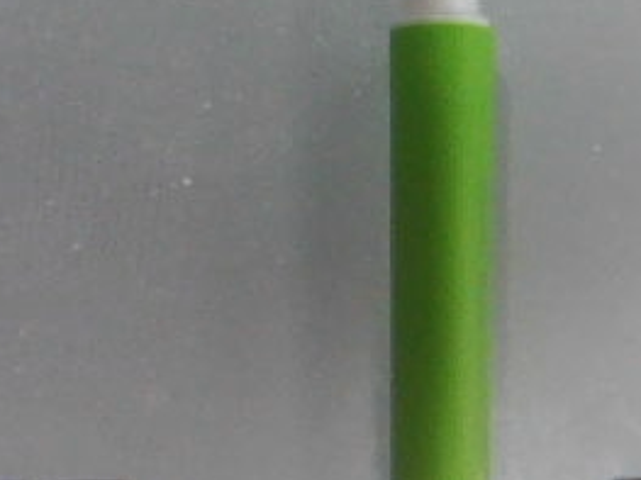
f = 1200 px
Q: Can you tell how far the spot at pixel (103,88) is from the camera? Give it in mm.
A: 191
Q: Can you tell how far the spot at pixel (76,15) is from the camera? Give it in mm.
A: 191
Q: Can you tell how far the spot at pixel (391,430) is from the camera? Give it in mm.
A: 185
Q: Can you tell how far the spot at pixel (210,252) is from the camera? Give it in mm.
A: 191
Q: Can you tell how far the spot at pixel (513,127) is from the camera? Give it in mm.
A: 189
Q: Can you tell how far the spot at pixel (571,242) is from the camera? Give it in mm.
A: 190
